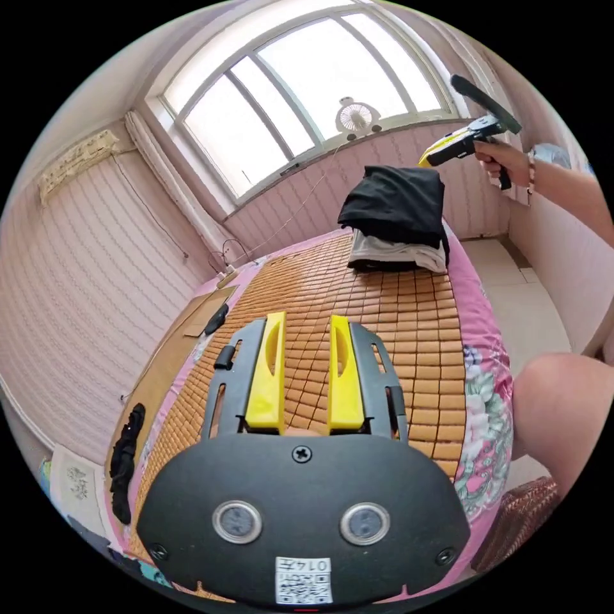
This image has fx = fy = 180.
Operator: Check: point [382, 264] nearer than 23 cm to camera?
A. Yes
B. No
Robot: B. No
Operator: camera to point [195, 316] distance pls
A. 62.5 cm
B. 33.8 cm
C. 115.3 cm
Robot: C. 115.3 cm
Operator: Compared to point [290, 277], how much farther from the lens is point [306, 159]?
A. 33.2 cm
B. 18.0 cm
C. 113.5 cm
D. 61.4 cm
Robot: A. 33.2 cm
